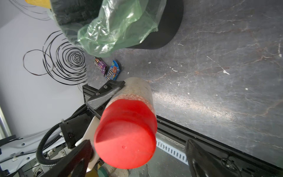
Alignment to the red lid seen at (125,138), two components please: lateral and vertical.
Left by 13 mm; up by 8 mm
What's the distance to the red lid seen at (125,138) from the camera position?
92 mm
